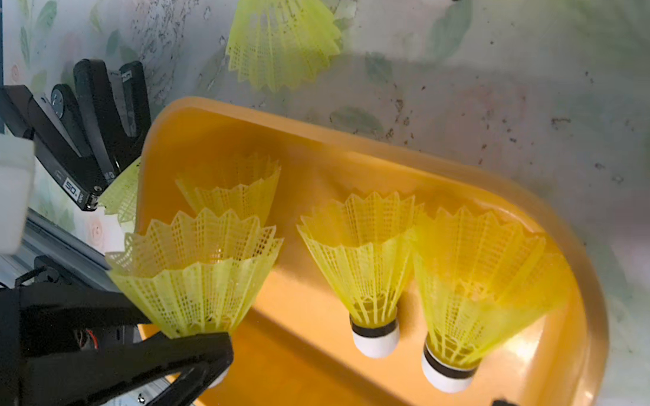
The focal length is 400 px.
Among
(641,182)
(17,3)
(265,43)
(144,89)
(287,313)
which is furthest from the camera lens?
(17,3)

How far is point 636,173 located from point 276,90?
0.617ft

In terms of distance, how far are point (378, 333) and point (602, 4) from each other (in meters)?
0.170

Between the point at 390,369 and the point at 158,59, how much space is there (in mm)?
287

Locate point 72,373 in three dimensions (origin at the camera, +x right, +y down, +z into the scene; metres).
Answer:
(-0.084, 0.053, 0.131)

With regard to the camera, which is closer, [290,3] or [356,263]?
[356,263]

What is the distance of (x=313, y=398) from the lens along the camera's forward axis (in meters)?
0.244

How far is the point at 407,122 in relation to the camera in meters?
0.218

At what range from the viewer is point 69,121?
40.2 cm

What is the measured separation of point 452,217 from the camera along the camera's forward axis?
7.86 inches

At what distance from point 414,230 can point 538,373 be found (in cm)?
8.3

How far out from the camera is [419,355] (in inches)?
8.87

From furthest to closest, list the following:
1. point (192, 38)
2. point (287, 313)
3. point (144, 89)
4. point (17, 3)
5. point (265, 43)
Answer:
1. point (17, 3)
2. point (144, 89)
3. point (192, 38)
4. point (287, 313)
5. point (265, 43)

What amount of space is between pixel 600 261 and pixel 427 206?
0.078 metres

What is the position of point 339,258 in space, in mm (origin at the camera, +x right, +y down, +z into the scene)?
(7, 25, 190)

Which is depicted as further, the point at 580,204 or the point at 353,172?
the point at 353,172

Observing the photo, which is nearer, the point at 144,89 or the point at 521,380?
the point at 521,380

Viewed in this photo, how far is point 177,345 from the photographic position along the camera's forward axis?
0.521 feet

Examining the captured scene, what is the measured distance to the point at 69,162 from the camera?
360 millimetres

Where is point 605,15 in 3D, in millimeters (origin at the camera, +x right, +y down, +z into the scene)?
(117, -73, 167)

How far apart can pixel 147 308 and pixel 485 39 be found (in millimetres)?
189

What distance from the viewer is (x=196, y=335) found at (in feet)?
0.547

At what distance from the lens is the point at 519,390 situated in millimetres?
198
